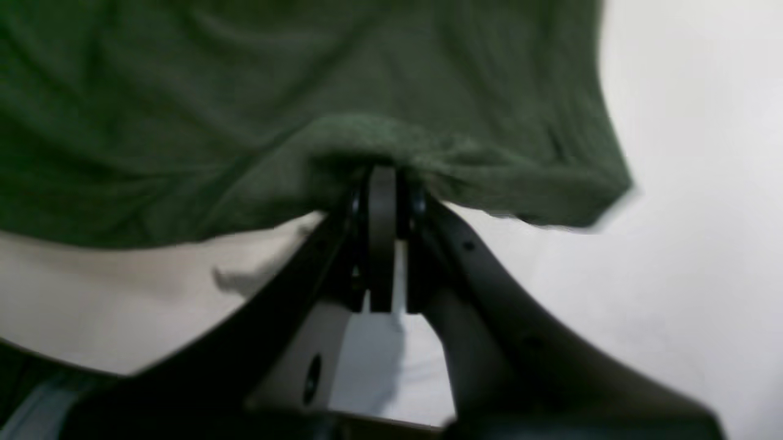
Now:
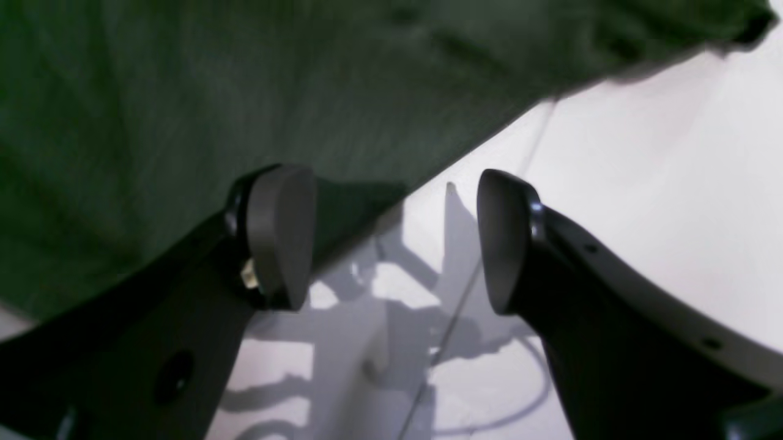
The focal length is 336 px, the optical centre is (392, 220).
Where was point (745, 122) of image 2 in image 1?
out of view
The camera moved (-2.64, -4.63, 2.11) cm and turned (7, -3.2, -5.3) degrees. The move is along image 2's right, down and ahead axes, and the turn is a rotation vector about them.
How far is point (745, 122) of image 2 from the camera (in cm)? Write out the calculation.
In image 1: out of view, so can't triangulate
Depth ≈ 15.8 cm
